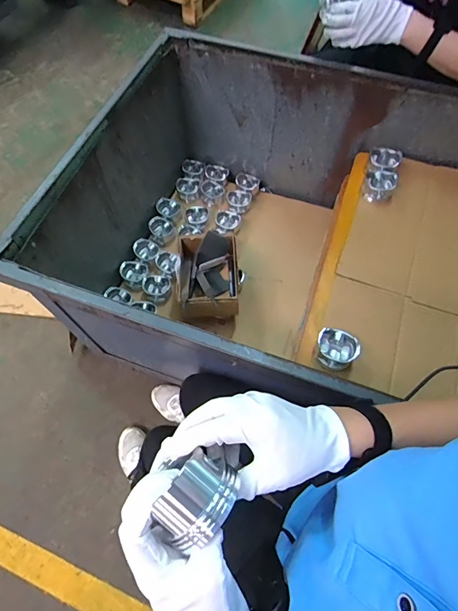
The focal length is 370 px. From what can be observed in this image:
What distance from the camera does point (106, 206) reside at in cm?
88.4

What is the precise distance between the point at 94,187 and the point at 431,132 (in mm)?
788

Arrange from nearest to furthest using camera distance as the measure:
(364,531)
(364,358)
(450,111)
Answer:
(364,531)
(364,358)
(450,111)

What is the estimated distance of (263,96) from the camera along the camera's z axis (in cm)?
92.9

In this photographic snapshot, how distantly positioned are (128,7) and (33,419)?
6.806 ft

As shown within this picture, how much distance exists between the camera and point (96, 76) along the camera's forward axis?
1808 millimetres

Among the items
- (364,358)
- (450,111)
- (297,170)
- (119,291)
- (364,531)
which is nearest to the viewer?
(364,531)

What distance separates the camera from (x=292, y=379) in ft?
1.745

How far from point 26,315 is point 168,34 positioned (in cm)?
96.5

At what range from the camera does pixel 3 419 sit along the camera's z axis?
116.4 centimetres

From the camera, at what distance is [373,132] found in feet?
3.073

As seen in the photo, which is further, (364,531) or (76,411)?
(76,411)

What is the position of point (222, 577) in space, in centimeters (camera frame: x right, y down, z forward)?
(-0.5, 19.9, 27.2)

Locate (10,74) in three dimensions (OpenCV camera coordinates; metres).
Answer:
(-1.027, -1.082, 1.742)

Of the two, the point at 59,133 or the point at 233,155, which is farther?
the point at 59,133

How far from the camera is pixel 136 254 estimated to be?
40.91 inches

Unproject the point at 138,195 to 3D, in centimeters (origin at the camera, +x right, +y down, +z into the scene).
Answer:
(-24.4, -29.5, 99.8)

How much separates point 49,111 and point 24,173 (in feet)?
1.227

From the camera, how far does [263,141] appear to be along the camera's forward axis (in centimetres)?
105.6

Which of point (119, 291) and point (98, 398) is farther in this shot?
point (98, 398)

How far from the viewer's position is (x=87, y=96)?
174.1 cm

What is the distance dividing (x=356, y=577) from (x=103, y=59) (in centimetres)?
226.8

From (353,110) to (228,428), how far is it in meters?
0.881
